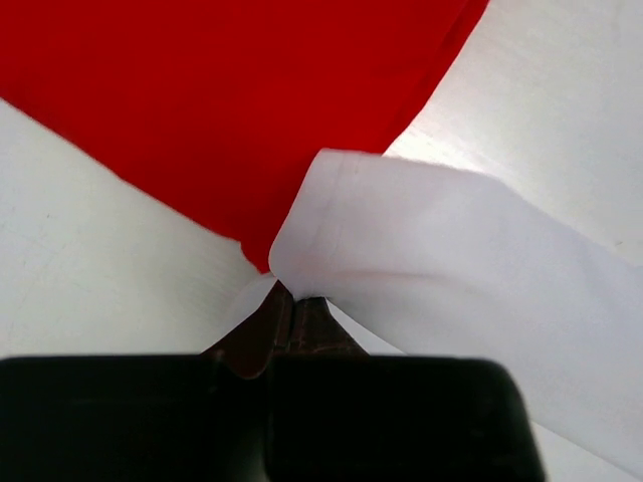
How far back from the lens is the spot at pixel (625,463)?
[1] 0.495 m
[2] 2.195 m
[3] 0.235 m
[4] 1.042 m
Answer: [3] 0.235 m
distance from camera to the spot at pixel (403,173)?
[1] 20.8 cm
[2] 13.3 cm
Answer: [1] 20.8 cm
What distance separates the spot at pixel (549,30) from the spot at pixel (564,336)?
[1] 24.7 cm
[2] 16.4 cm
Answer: [2] 16.4 cm
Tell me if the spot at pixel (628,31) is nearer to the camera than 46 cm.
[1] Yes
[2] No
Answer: [1] Yes
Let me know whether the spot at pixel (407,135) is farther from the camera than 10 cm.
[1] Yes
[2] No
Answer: [1] Yes
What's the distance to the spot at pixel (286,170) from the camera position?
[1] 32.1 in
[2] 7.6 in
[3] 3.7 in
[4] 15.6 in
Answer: [2] 7.6 in
